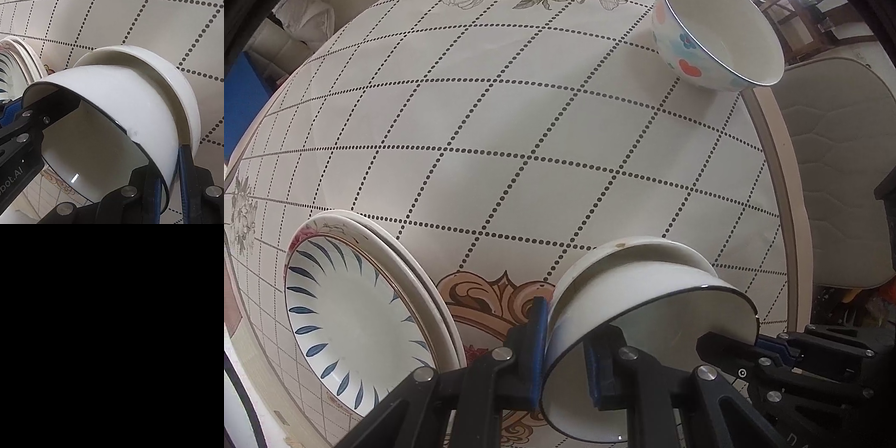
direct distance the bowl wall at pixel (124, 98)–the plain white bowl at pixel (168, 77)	3.8 cm
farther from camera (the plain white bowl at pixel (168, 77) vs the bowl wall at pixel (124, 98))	the plain white bowl
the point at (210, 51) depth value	14.2 cm
